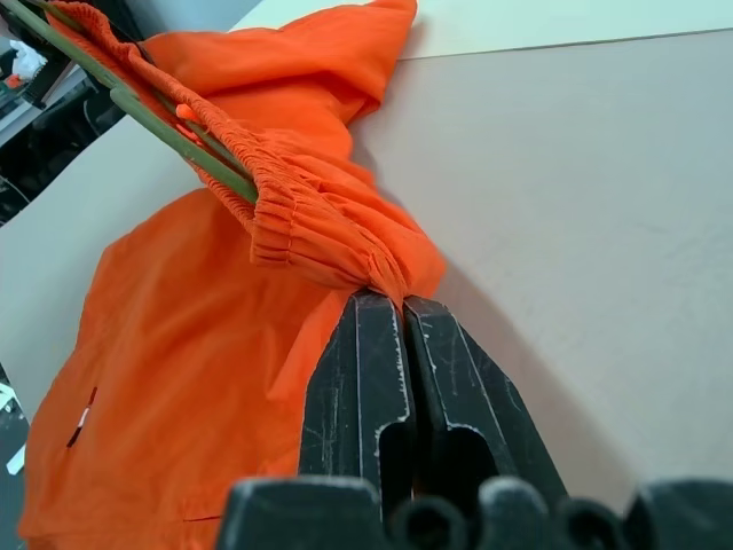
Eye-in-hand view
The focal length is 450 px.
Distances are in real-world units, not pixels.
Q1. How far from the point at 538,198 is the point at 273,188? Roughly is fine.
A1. 15 centimetres

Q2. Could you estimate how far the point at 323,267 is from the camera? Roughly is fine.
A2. 9 centimetres

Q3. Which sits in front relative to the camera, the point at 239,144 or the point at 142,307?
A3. the point at 239,144

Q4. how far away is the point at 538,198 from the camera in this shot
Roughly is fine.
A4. 21 centimetres

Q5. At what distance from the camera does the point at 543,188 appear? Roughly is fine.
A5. 21 centimetres

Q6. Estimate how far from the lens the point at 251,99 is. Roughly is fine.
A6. 25 centimetres

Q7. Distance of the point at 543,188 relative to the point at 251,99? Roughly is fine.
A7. 16 centimetres

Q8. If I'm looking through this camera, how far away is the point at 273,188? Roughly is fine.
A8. 10 centimetres

